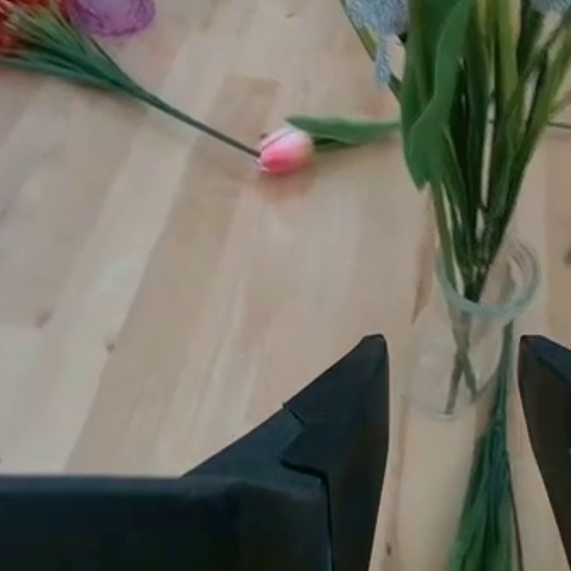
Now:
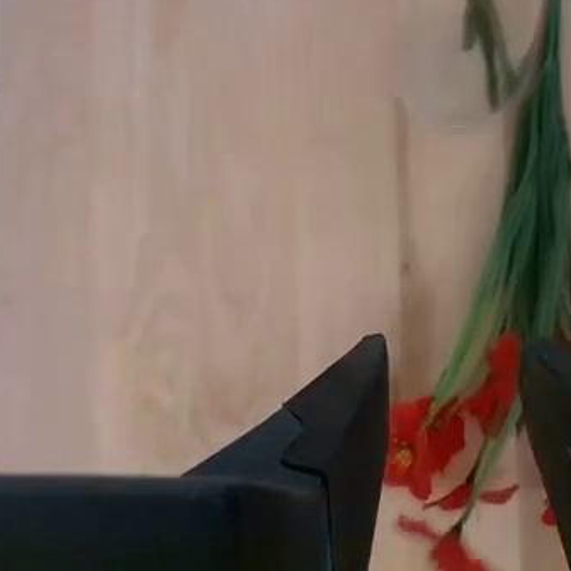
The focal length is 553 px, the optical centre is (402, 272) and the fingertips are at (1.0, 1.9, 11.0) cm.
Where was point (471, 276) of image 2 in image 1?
[443, 545]
